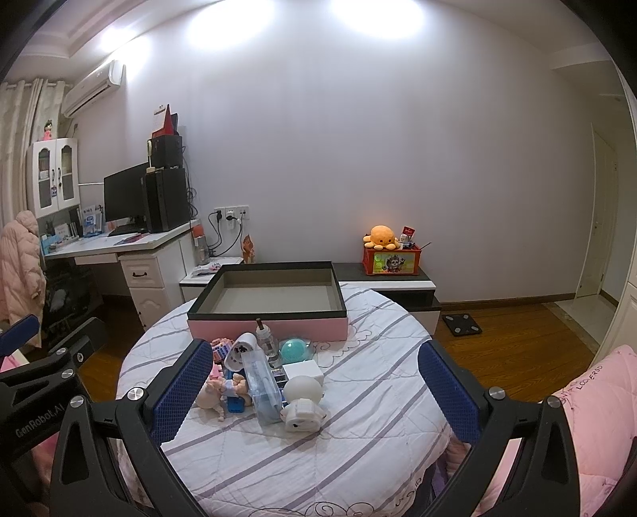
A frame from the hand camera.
Operator: Can you tell if pixel (321, 378) is more than 0.2 metres away from the camera? True or false?
Robot: True
Operator: what is distance of pixel (298, 244) to the camera
A rough figure will do.
Robot: 1.6 metres
Operator: Please report how much more distance separates the camera from pixel (243, 144) than from pixel (215, 276). A rough figure will do.
Robot: 0.8 metres
Operator: What distance separates pixel (380, 166) from the camera? A rough figure will do.
Robot: 1.4 metres
Operator: Find the depth of pixel (112, 356). A rough figure will do.
Robot: 1.2 metres
Operator: Say whether pixel (320, 142) is located less than 2 metres from the camera that shot this. True or false?
Robot: True
